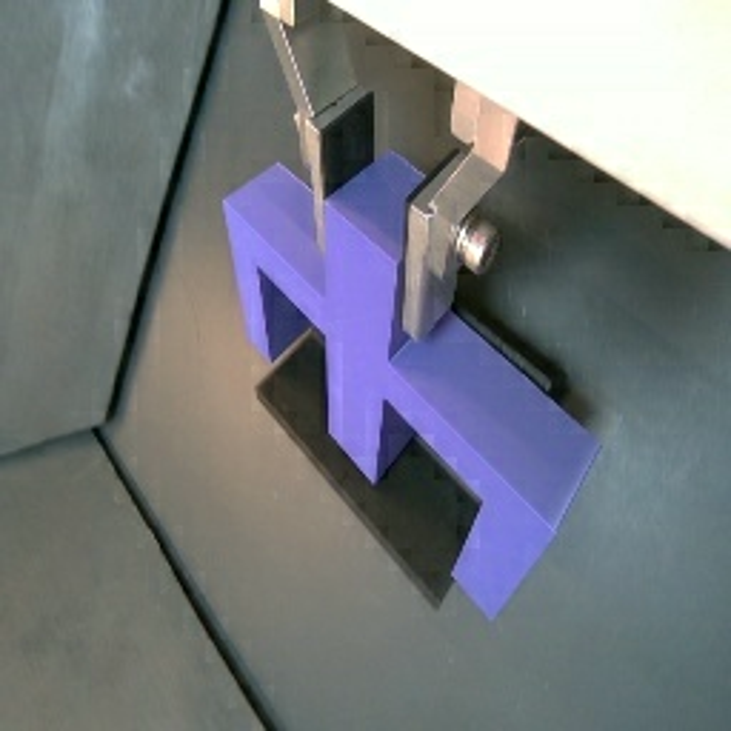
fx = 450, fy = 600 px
The depth offset of the point at [89, 115] relative to the point at [546, 501] is 16.2 cm.
In the real scene, the point at [598, 241] and the point at [546, 501] are separated by 9.8 cm, point to point.
Checking the point at [598, 241] against the point at [189, 218], the farther from the camera turns out to be the point at [189, 218].
